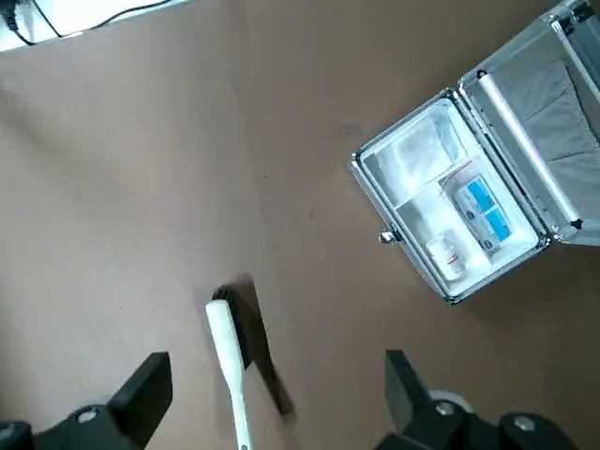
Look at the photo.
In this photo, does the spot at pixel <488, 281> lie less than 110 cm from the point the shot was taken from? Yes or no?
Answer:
Yes.
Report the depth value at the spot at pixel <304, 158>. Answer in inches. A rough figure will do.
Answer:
About 24 in.
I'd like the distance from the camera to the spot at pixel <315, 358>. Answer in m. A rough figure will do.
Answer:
About 0.64 m.
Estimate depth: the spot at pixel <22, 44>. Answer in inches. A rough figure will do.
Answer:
About 24 in.
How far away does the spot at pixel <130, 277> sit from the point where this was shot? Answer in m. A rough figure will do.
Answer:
About 0.64 m.
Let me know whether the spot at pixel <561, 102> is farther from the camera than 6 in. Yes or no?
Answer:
Yes.
